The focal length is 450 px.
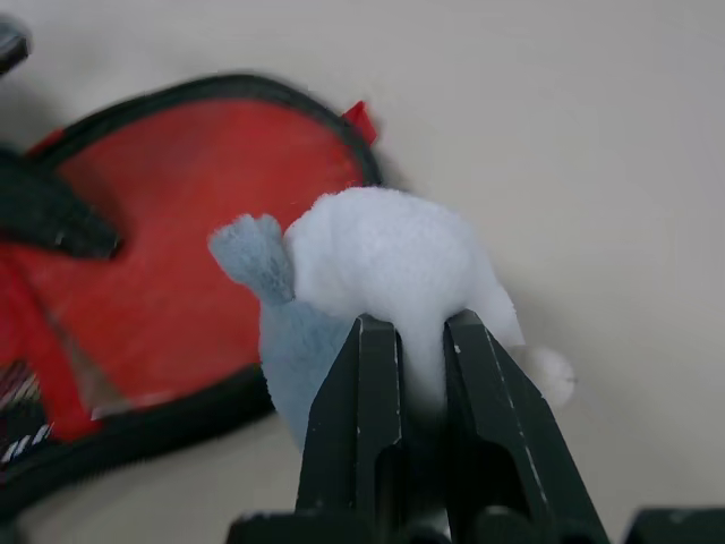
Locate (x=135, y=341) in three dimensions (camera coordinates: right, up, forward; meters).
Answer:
(-0.084, -0.026, 0.169)

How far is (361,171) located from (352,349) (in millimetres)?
138

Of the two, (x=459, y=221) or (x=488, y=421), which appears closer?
(x=488, y=421)

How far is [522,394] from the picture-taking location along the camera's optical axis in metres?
0.067

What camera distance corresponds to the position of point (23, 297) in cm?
17.7

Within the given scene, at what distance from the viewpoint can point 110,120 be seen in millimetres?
221

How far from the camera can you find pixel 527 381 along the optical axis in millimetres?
70

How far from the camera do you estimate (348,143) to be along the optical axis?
0.209 metres

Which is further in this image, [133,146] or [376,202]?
[133,146]

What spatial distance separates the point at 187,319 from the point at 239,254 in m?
0.083

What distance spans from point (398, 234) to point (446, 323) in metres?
0.020

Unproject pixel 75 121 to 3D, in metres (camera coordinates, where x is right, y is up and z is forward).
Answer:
(-0.139, 0.075, 0.219)

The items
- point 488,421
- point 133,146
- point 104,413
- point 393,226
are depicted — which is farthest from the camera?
point 133,146

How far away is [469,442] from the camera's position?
6.2 centimetres

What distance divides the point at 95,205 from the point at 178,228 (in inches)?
1.67

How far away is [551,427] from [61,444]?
0.525ft

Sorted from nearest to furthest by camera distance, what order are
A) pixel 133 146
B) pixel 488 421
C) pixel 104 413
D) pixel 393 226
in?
1. pixel 488 421
2. pixel 393 226
3. pixel 104 413
4. pixel 133 146

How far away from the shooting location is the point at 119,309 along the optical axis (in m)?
0.175

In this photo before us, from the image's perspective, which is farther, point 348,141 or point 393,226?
point 348,141

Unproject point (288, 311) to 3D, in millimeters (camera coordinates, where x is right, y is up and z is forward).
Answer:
(-16, -9, 104)

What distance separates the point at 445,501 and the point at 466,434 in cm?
1.9

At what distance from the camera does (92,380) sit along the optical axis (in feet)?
0.532

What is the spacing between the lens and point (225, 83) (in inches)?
9.05
